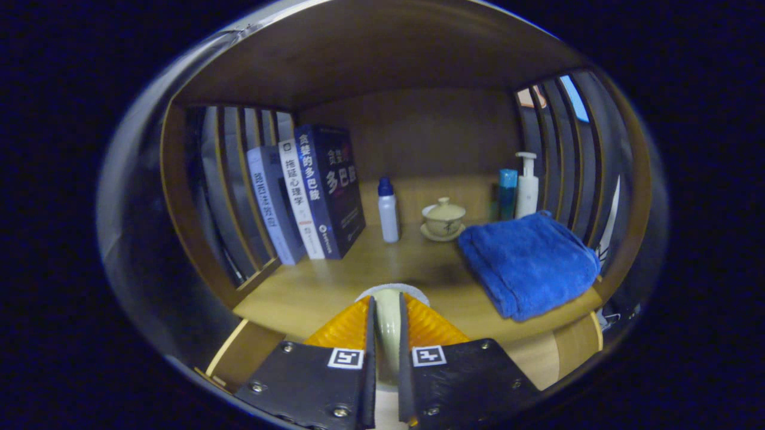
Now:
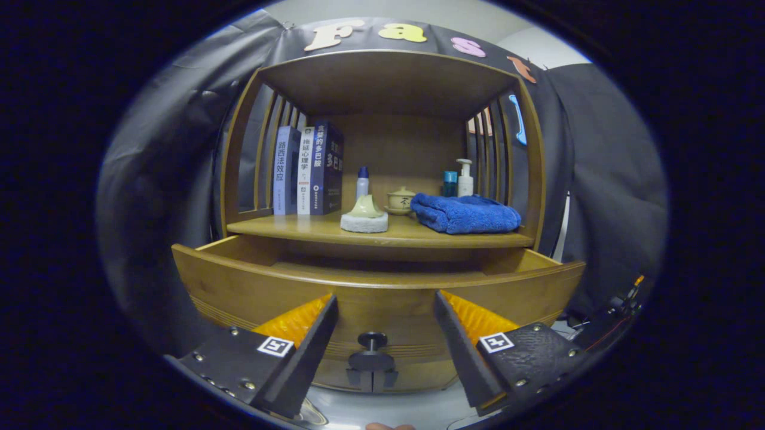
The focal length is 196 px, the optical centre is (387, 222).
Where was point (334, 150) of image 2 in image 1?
[337, 161]
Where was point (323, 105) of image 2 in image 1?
[303, 96]
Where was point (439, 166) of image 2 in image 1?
[489, 156]
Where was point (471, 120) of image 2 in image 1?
[524, 92]
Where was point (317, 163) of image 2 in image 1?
[313, 195]
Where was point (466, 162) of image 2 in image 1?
[528, 157]
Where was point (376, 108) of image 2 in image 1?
[383, 84]
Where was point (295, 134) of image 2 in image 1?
[272, 154]
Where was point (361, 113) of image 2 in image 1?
[363, 94]
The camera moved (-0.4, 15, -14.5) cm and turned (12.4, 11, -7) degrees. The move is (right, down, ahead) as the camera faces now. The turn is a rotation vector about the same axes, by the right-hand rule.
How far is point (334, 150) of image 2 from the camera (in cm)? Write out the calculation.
In image 1: (337, 161)
Lens distortion: too large to triangulate
Depth by eye: about 47.9 cm
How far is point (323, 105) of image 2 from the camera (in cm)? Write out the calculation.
In image 1: (303, 96)
Lens distortion: too large to triangulate
Depth by eye: about 46.0 cm
